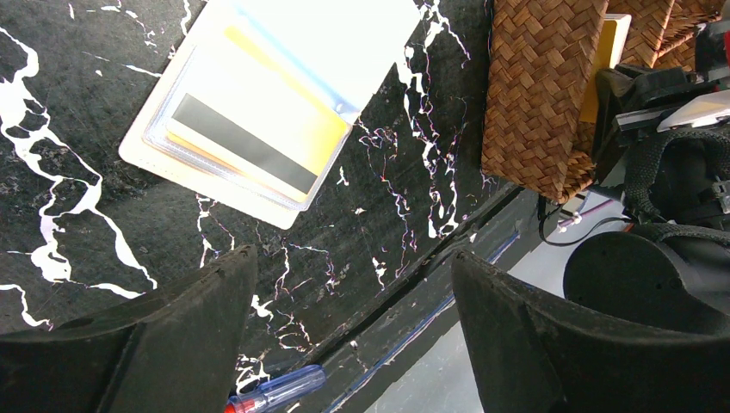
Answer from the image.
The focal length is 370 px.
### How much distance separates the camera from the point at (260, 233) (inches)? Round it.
It's roughly 9 in from the lens.

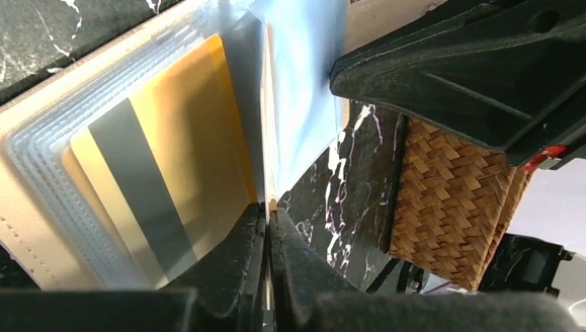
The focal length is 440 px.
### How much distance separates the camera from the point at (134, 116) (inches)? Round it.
It's roughly 5 in from the lens.

